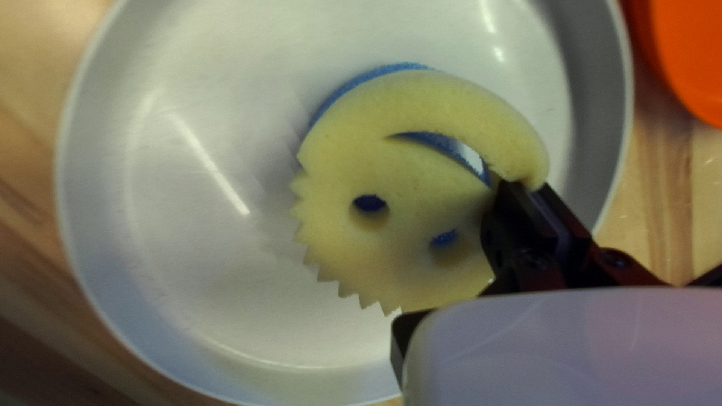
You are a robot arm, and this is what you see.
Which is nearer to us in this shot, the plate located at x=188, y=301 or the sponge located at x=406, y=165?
The sponge
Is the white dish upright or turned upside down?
Upright
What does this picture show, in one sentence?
It shows my gripper at a smiley-face sponge over a white dish on a wooden surface.
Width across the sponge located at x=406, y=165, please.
Approximately 7.4 centimetres
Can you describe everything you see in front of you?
My black gripper is at a round, yellow and blue sponge shaped like a smiling face with a jagged edge of spiky hair. Beneath it is a round white dish on a wooden surface. Part of an orange object shows in the upper right corner.
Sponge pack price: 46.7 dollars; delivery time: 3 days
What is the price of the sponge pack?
46.7 dollars
